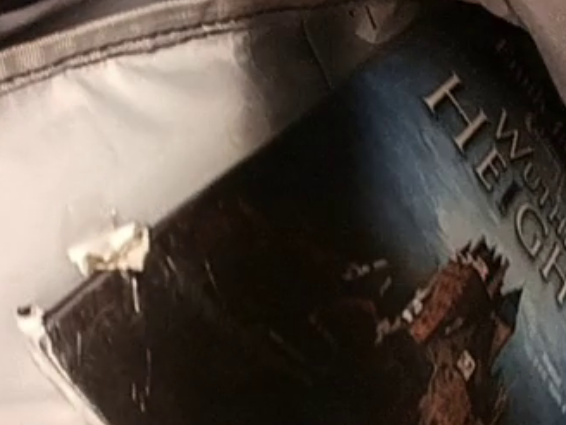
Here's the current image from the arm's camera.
Tell me the distance from the camera to the dark paperback at (x=377, y=342). Tell me briefly.
Somewhere near 0.151 metres.
Say the depth of the point at (x=497, y=277). Answer in a sentence.
I'd estimate 0.183 metres.
Please report the distance between the lens and the point at (x=19, y=76). Tell me briefly.
Looks like 0.139 metres.
The point at (x=92, y=394): more than 0.06 metres from the lens or not? (Y/N)
Y
Which is the far one, the point at (x=57, y=372) or the point at (x=335, y=64)? Answer in a sentence.
My answer is the point at (x=335, y=64).
Work out how far the point at (x=404, y=170) is from the camera's viewpoint. Tell me briefly.
0.175 metres.
Along the viewing direction, how far away is the point at (x=335, y=80)? Answer in a sentence.
The point at (x=335, y=80) sits about 0.187 metres away.
